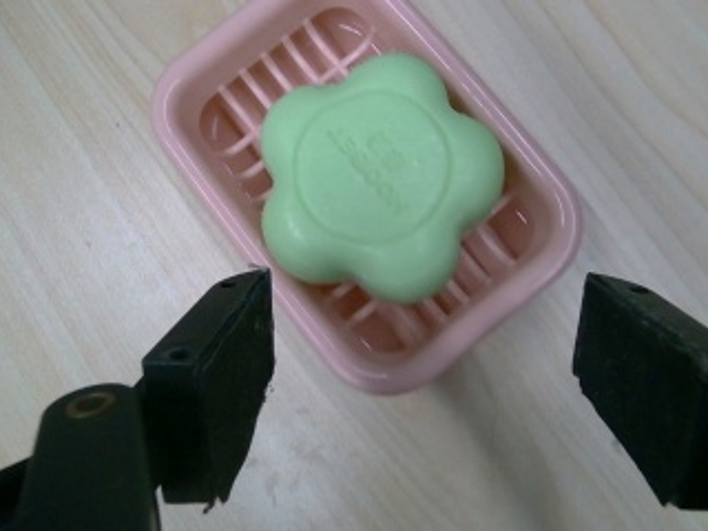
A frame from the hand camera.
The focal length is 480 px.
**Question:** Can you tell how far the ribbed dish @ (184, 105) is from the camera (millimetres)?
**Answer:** 147

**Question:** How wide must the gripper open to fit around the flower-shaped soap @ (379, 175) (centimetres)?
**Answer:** 5.8

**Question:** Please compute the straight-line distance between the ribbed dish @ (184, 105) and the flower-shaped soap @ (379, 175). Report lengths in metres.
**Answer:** 0.072

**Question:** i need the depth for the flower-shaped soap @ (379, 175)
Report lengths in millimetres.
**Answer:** 116

